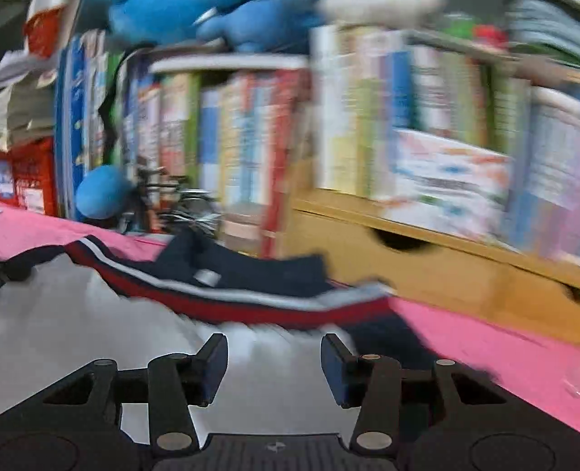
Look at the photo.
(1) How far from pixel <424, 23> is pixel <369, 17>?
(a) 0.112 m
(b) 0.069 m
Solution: b
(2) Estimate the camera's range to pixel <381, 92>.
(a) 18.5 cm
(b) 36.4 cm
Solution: b
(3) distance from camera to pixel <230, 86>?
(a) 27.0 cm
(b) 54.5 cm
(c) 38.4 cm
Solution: c
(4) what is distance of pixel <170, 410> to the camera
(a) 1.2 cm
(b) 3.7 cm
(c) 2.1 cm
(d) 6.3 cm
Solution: d
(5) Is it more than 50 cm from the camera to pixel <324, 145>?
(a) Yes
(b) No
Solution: b
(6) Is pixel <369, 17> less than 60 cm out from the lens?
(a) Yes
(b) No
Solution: a
